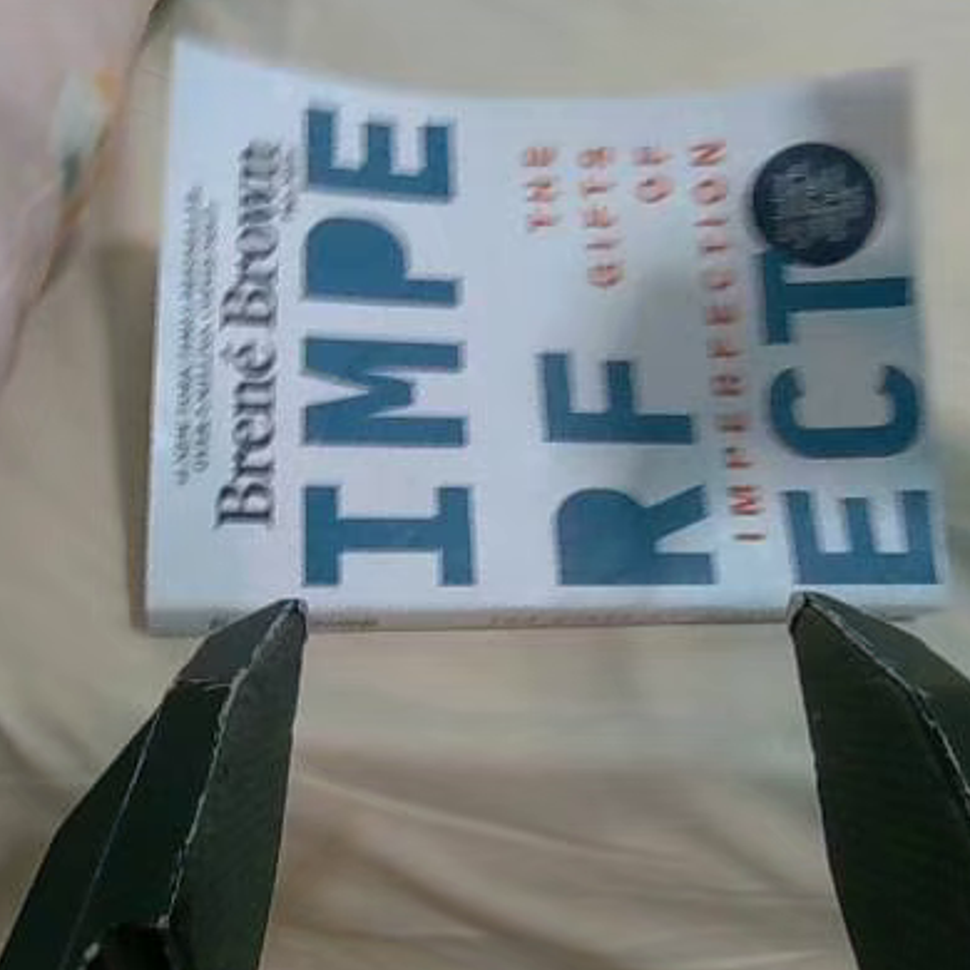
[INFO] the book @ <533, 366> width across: 18.9 cm.
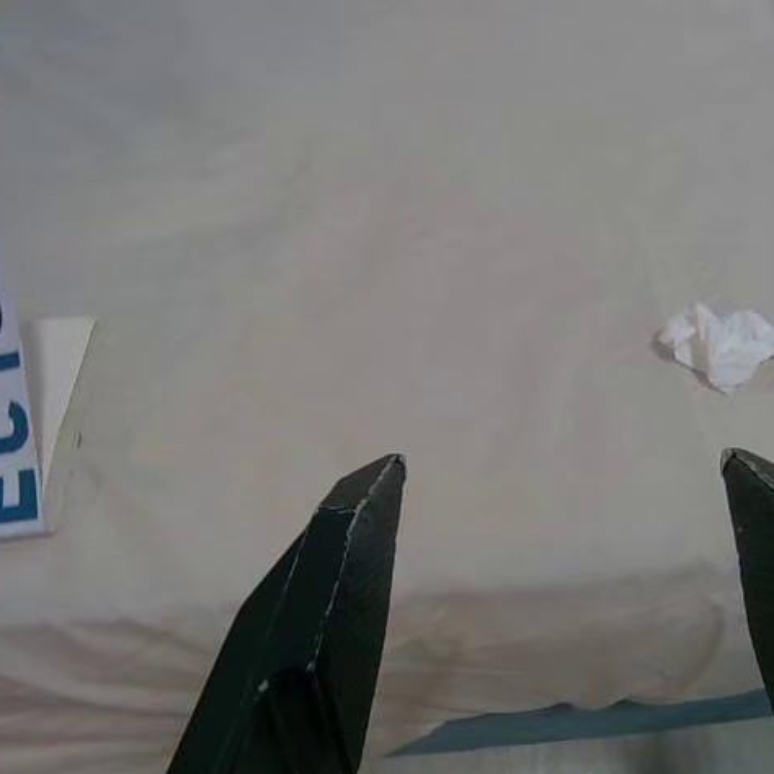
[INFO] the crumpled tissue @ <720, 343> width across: 5.7 cm.
